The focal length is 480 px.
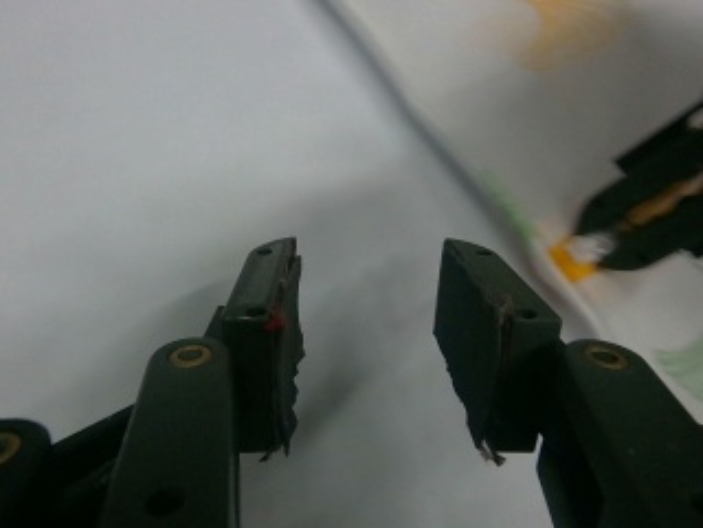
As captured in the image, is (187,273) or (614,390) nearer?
(614,390)

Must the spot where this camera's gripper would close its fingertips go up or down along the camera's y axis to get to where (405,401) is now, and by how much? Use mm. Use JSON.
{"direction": "down", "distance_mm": 36}

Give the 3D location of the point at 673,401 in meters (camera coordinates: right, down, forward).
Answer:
(0.042, 0.018, 0.064)

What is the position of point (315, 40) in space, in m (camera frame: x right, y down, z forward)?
(-0.014, -0.085, 0.180)

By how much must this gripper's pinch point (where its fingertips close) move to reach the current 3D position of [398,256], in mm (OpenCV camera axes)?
(11, -4, 39)

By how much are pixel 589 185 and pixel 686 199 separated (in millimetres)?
42

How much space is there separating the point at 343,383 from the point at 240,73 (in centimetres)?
11.5

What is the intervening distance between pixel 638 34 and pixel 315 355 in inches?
7.82

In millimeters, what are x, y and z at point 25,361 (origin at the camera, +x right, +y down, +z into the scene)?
(-87, 26, 121)

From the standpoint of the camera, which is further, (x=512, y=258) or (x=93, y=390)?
(x=512, y=258)

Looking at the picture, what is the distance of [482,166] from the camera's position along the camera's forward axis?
0.169 m

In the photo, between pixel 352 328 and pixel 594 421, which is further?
pixel 352 328

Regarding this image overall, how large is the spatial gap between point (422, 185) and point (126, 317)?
102 mm

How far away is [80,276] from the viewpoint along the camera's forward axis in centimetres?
13.3

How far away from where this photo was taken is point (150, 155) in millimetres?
152

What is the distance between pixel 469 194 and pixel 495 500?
9.4cm

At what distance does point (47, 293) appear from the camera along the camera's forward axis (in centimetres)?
12.9

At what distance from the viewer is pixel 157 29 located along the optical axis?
171 millimetres

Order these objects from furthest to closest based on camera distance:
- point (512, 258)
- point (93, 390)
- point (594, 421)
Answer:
point (512, 258), point (93, 390), point (594, 421)

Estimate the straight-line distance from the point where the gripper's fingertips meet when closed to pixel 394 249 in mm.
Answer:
42

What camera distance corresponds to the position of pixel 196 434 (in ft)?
0.182

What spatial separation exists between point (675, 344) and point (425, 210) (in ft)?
0.289

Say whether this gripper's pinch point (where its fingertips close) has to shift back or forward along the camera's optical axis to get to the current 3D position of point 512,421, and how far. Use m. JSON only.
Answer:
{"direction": "back", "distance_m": 0.034}

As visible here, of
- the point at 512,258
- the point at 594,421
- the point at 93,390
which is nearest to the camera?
the point at 594,421

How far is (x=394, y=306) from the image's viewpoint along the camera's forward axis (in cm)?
14.4

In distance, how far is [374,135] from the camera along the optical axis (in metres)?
0.168

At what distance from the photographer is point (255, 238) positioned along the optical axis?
0.479ft
